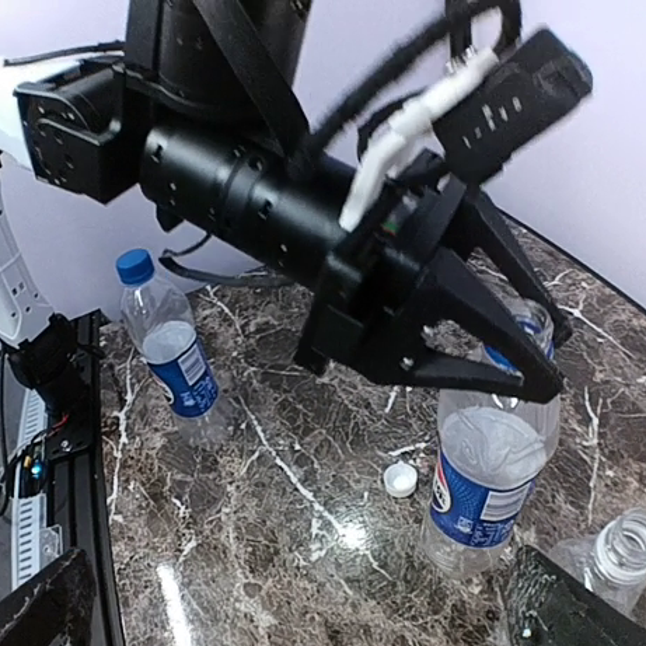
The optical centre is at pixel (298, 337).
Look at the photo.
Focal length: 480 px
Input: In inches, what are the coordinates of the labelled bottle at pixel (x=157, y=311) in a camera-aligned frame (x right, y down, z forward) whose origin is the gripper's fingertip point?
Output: [-4.6, -2.9, 11.8]
